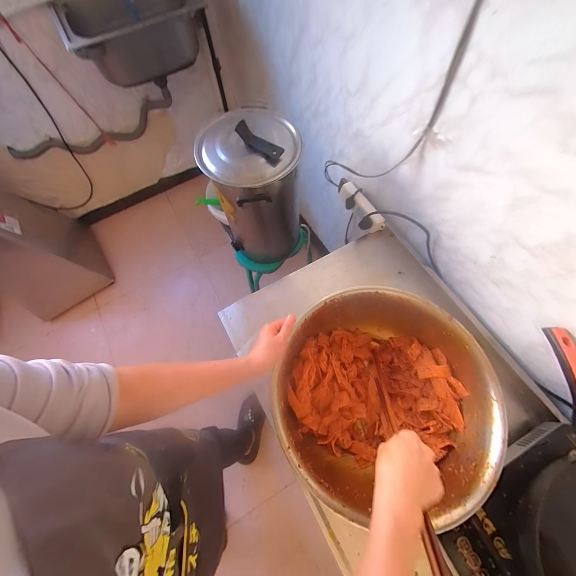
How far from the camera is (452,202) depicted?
0.523 metres

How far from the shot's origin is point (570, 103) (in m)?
0.316

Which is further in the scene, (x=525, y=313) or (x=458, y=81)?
(x=525, y=313)

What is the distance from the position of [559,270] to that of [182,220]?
1530mm

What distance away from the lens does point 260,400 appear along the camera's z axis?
1150mm

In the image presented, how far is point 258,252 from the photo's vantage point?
888 mm

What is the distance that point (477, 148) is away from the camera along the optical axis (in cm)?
42.5

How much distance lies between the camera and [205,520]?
49.4 cm

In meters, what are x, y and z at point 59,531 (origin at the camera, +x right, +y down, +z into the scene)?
(-0.143, 0.153, 0.158)

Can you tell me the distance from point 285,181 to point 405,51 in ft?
1.011

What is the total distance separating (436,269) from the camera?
668mm

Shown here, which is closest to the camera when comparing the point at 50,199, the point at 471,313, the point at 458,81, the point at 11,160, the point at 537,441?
the point at 458,81

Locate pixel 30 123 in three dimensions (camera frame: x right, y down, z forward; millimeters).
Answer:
(-1063, -679, 1040)

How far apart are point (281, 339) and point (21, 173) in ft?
4.923

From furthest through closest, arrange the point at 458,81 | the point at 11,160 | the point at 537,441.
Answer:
the point at 11,160 > the point at 537,441 > the point at 458,81

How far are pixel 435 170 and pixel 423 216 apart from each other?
11.9 centimetres

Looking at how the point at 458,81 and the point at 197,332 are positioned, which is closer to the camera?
the point at 458,81

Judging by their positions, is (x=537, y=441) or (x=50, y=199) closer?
(x=537, y=441)

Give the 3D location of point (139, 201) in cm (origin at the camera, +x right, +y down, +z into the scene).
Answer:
(-91.8, -53.9, 156.2)

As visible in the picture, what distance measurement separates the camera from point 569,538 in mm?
699

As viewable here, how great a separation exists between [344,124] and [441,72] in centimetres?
31.6

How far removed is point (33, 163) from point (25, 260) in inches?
17.97

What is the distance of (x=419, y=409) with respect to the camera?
50.7 cm
